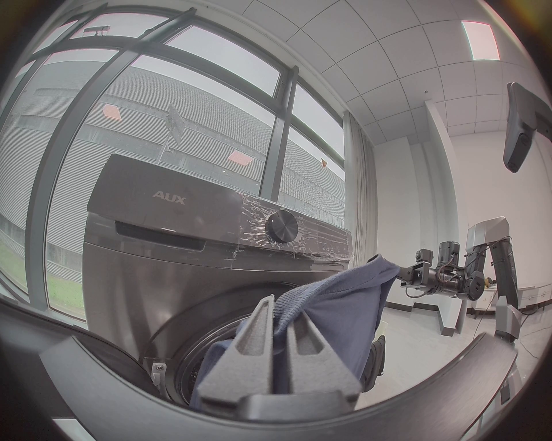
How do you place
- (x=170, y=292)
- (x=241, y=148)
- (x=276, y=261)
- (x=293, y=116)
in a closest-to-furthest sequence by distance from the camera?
1. (x=170, y=292)
2. (x=276, y=261)
3. (x=241, y=148)
4. (x=293, y=116)

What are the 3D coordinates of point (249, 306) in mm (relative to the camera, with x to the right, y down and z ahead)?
(-47, 153, 240)

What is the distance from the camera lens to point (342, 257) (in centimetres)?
38.4

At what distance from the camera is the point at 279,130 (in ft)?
3.99

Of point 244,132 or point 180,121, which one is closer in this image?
point 180,121

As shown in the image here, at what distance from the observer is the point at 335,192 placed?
5.959 feet

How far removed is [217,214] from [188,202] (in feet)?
0.14

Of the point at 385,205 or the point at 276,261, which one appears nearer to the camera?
the point at 276,261

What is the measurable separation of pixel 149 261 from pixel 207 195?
4.77 inches

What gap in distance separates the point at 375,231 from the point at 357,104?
1.98 meters

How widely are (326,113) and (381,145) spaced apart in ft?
4.59

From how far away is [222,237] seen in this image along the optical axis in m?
0.20

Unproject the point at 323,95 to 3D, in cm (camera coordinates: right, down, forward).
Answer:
(69.4, -182.8, 173.5)

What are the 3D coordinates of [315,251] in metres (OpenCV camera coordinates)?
(0.088, 0.068, 0.319)

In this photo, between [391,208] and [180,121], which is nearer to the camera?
[180,121]

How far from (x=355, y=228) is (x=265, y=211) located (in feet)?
5.24

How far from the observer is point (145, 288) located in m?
0.14

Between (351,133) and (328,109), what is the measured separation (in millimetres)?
505

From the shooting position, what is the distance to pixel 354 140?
1.87 metres

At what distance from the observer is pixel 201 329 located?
0.19m

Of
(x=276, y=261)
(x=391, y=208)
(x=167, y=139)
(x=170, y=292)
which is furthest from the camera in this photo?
(x=391, y=208)

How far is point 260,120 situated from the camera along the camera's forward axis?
1.21 meters

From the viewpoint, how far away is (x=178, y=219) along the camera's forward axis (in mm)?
171
